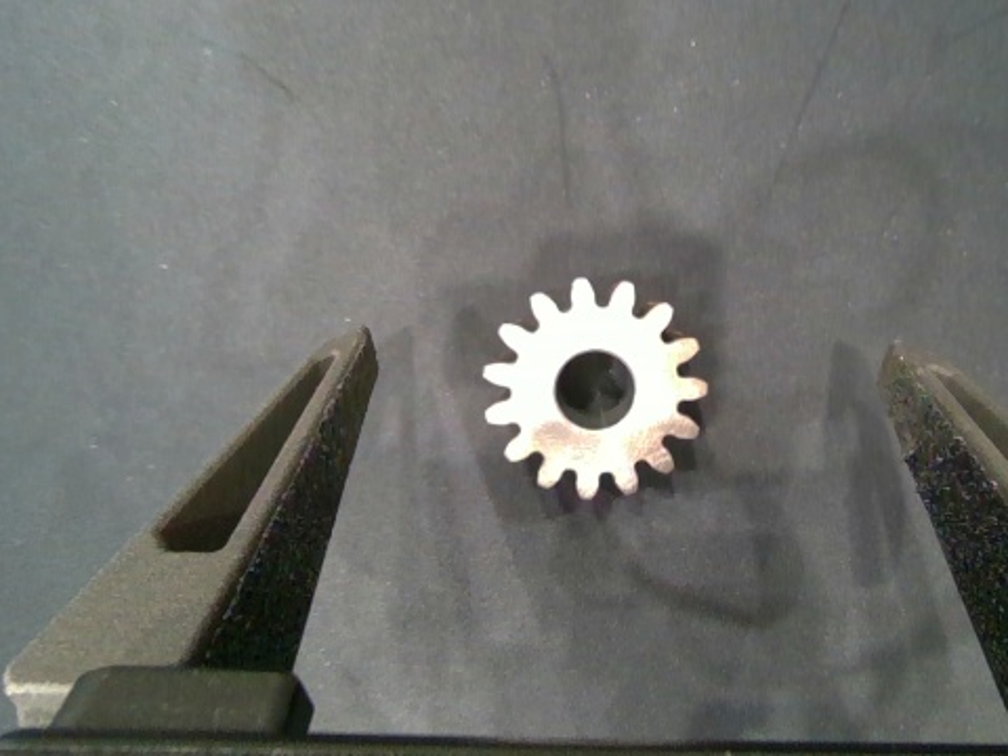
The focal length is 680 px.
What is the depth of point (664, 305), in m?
0.140
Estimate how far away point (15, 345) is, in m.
0.156
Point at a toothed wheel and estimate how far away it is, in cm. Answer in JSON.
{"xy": [593, 379], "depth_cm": 15.5}
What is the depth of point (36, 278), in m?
0.154
